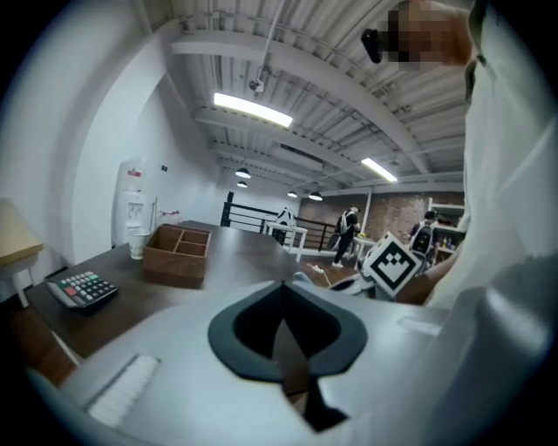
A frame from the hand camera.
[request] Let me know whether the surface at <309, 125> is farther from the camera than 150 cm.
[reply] Yes.
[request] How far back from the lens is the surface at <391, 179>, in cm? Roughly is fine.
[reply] 256 cm.
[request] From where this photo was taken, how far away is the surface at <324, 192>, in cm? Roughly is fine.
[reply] 523 cm.
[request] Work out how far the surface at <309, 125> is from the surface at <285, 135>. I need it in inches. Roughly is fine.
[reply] 25 in.
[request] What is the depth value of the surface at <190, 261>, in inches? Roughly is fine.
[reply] 13 in.
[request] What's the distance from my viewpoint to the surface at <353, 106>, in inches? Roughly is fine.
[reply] 51 in.
